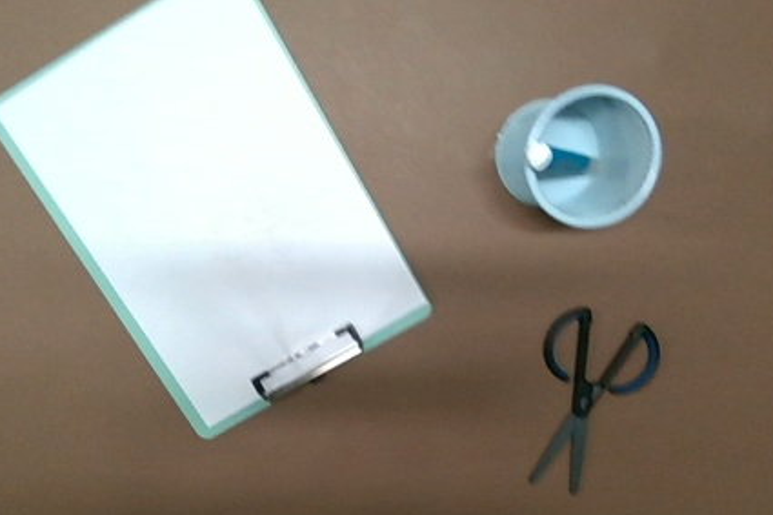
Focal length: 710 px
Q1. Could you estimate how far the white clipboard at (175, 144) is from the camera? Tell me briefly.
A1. 53.7 centimetres.

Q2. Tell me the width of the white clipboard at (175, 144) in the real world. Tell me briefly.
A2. I'd estimate 21.9 centimetres.

